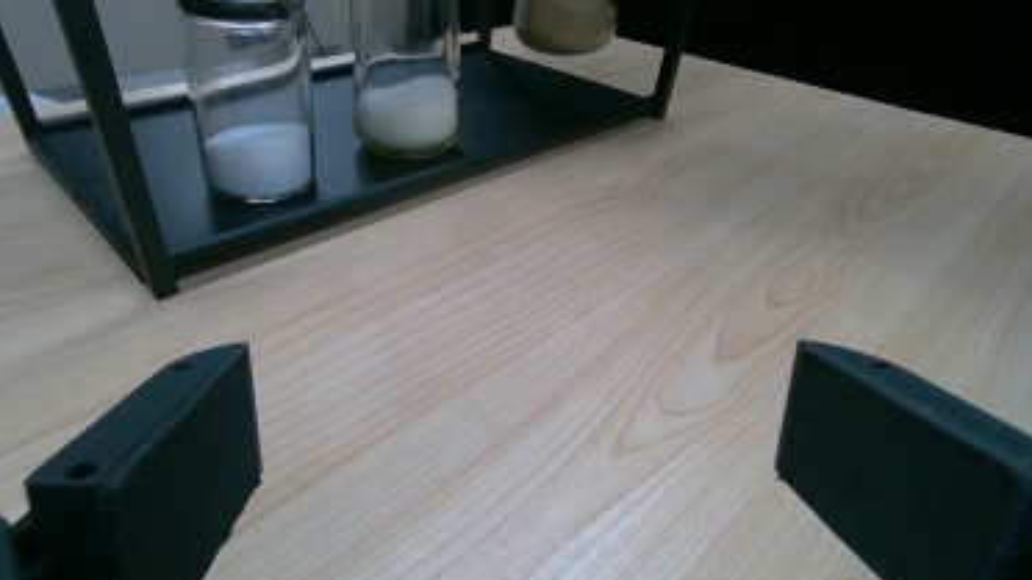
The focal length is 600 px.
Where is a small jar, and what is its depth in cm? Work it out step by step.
Pixel: (251, 84)
Edge pixels: (192, 104), (308, 92)
Span in the image = √((308 - 192)² + (104 - 92)²) = 117 px
True span ≈ 5.7 cm
Distance = focal length · true span / span in the image = 600 · 5.7 / 117 = 29.2 cm
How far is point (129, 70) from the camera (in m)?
1.41
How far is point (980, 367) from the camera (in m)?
0.25
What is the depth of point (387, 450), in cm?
19.9
